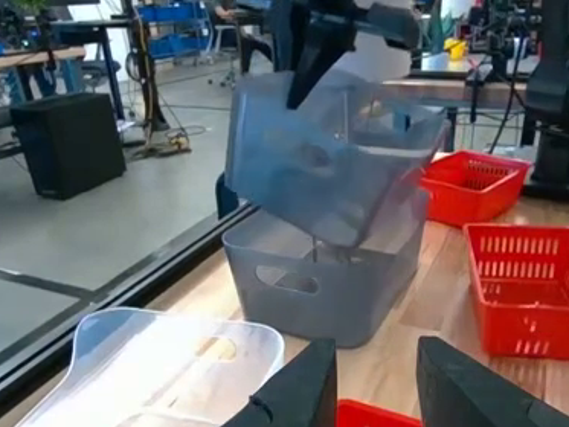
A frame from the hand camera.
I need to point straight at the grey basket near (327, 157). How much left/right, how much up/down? Left 1.8cm / up 1.6cm.
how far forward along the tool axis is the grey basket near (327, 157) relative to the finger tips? 24.9cm.
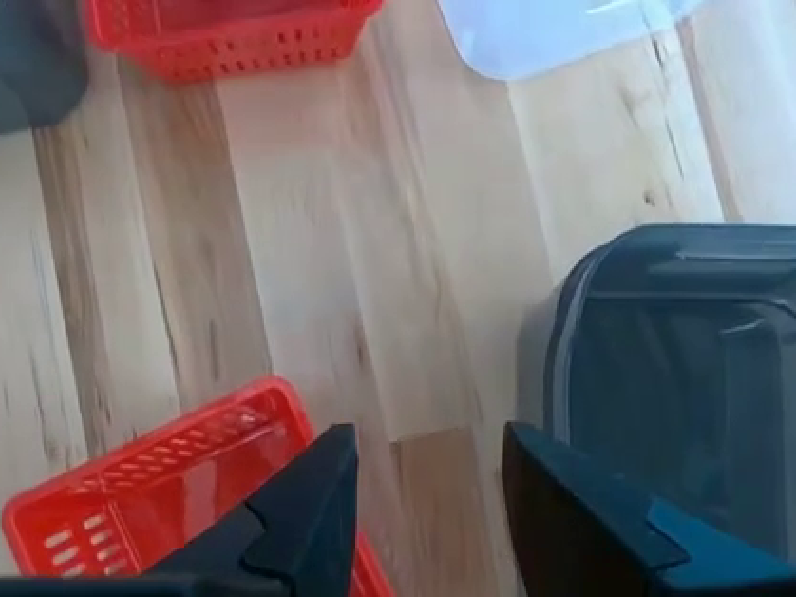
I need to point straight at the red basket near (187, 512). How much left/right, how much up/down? Left 9.4cm / down 11.0cm.
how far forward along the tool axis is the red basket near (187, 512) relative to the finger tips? 13.4cm.
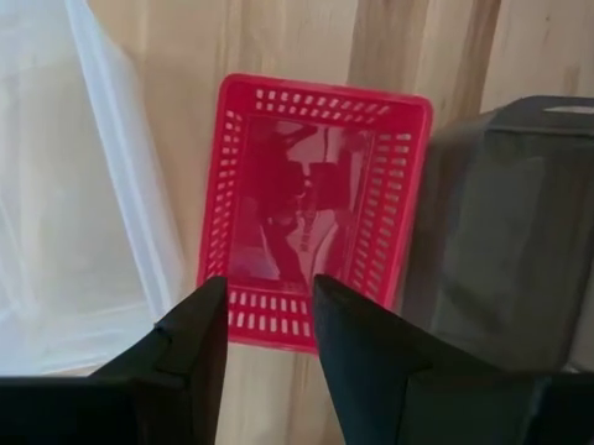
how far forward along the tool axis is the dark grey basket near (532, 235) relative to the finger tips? 16.0cm.
